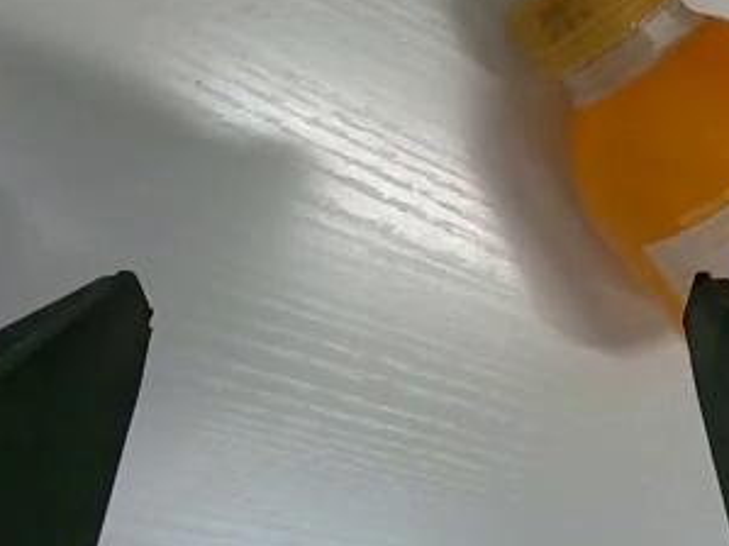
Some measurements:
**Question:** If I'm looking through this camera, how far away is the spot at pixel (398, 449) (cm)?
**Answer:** 25.0 centimetres.

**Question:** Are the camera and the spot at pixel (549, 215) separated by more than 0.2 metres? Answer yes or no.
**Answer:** Yes.

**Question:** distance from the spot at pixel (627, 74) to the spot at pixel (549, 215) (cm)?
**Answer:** 5.4 centimetres.

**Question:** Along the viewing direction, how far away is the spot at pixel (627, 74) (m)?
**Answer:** 0.207 metres.

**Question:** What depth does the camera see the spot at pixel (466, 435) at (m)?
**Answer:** 0.257 metres.

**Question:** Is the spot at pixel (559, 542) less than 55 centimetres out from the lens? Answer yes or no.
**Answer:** Yes.

